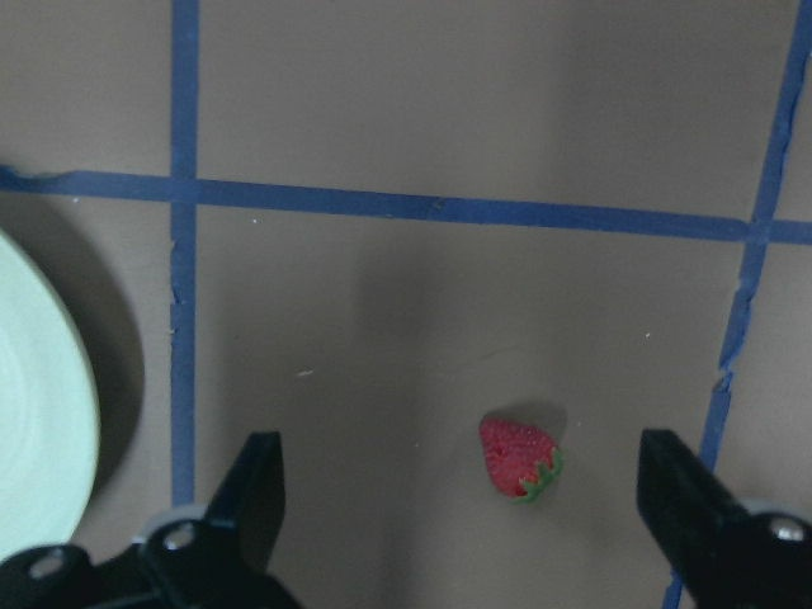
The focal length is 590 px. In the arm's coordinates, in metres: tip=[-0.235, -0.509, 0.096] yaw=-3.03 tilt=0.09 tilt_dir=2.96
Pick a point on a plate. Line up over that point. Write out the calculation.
Plate: pixel (48, 405)
Going straight down, the gripper lands at: (427, 341)
Gap right in the picture ≈ -0.150 m
Gap up in the picture ≈ -0.016 m
Picture right, in the arm's axes = (cos(yaw), sin(yaw)) = (cos(-3.03), sin(-3.03)) = (-0.994, -0.111)
Picture up, in the arm's axes = (-sin(yaw), cos(yaw)) = (0.111, -0.994)
Move = gap right × picture right + gap up × picture up = -0.150 × (-0.994, -0.111) + (-0.016) × (0.111, -0.994) = (0.147, 0.033) m
Target = tip + move = (-0.235, -0.509) + (0.147, 0.033) = (-0.088, -0.476) m
Length of the move = √(0.147² + 0.033²) = 0.151 m
Lined up to begin with (within 0.02 m)? 0.151 ≥ 0.02, so no
